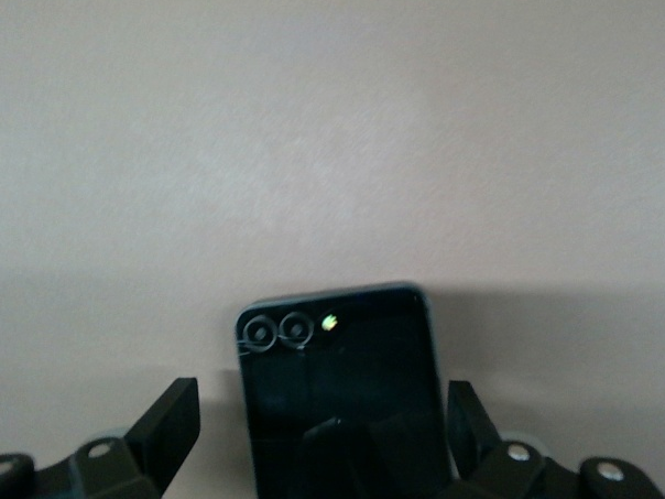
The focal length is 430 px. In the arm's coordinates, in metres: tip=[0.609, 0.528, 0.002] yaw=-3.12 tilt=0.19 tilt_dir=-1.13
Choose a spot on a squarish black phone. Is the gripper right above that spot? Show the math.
Squarish black phone: pixel (337, 394)
Where the gripper would land: (327, 391)
Offset right in the picture ≈ 0.005 m
Offset up in the picture ≈ 0.002 m
Picture right, in the arm's axes = (cos(yaw), sin(yaw)) = (cos(-3.12), sin(-3.12)) = (-1.000, -0.022)
Picture up, in the arm's axes = (-sin(yaw), cos(yaw)) = (0.022, -1.000)
Move = offset right · picture right + offset up · picture up = 0.005 · (-1.000, -0.022) + 0.002 · (0.022, -1.000) = (-0.005, -0.002) m
New position = tip + move = (0.609, 0.528) + (-0.005, -0.002) = (0.604, 0.526) m
Distance to move = √((-0.005)² + (-0.002)²) = 0.005 m
Lined up (within 0.02 m)? 0.005 < 0.02, so yes
